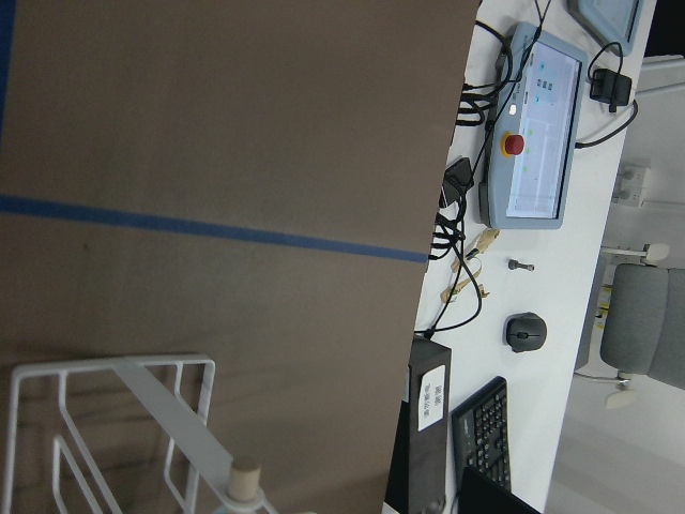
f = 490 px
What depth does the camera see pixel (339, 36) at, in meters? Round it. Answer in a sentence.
I'd say 0.41 m.
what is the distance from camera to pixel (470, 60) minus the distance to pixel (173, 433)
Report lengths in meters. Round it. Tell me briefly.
Around 0.41 m deeper.
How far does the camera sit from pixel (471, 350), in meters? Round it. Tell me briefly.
0.82 m.
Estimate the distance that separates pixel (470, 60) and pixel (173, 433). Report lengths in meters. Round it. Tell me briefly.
Roughly 0.61 m.
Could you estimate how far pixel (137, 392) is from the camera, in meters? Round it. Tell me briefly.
Estimated at 0.30 m.
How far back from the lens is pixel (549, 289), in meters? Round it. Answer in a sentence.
It's about 0.96 m away.
